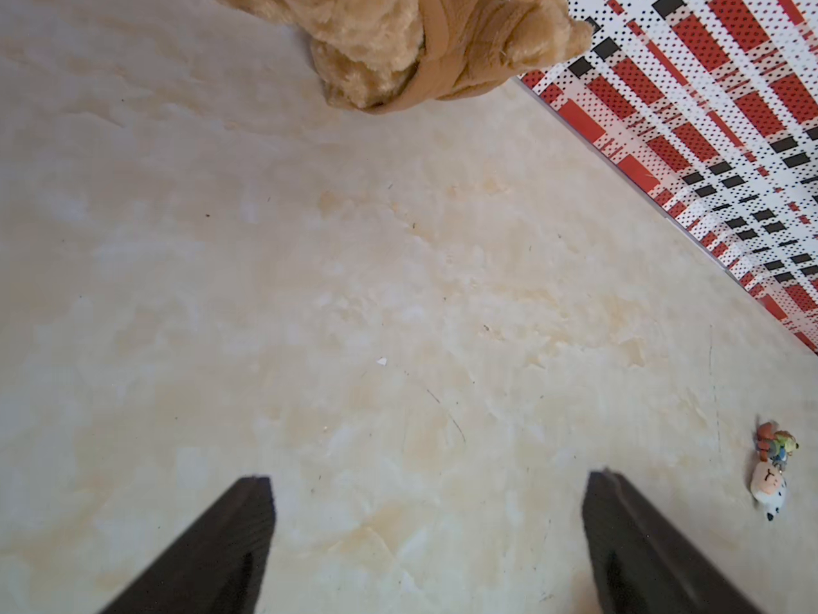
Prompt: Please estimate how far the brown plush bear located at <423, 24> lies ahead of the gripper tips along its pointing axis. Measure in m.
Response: about 0.231 m

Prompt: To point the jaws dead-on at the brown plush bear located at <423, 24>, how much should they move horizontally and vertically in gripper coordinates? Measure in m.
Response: 0.001 m to the left; 0.084 m up

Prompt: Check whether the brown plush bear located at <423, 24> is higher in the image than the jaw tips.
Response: yes

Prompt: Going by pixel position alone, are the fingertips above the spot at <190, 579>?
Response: yes

